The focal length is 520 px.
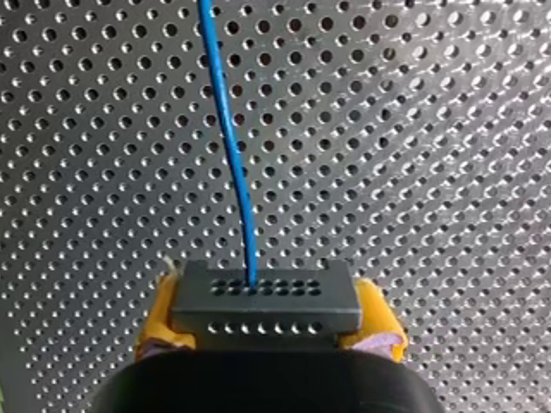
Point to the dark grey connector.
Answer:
(266, 298)

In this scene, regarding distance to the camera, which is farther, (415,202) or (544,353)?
(544,353)

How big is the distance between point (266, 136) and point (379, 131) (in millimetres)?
79

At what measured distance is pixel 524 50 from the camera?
340 mm

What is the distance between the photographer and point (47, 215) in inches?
15.82

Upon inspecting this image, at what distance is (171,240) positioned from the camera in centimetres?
41.2

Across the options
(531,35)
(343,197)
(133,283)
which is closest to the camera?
(531,35)

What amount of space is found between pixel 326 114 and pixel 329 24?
5.9cm

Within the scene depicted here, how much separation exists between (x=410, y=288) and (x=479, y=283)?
2.13 inches

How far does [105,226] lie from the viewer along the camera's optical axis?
1.329ft

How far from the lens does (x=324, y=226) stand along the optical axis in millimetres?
401

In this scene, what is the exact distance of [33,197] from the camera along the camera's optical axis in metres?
0.397

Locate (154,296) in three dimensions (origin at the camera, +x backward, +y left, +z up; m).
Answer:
(-0.436, 0.103, -0.077)

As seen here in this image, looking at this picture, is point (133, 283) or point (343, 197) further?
point (133, 283)

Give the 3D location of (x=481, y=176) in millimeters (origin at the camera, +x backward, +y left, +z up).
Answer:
(-384, -150, 22)

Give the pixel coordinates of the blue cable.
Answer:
[231, 145]

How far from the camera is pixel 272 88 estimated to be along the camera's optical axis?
1.159 ft

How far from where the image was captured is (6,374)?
481mm

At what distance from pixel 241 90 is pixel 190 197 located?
0.305 ft
